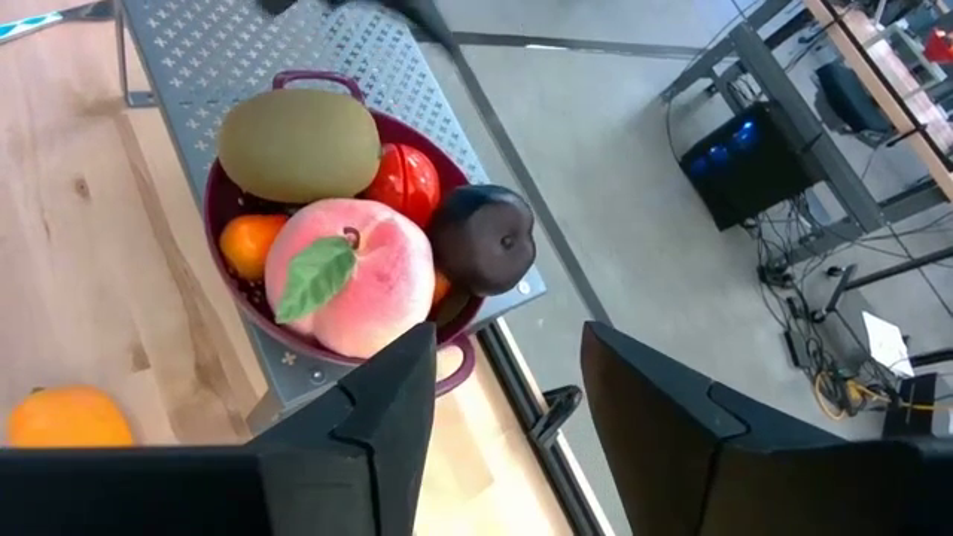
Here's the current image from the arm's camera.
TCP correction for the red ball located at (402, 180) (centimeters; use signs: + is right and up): -5, 1
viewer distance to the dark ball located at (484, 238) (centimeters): 23
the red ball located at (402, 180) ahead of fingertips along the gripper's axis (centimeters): 17
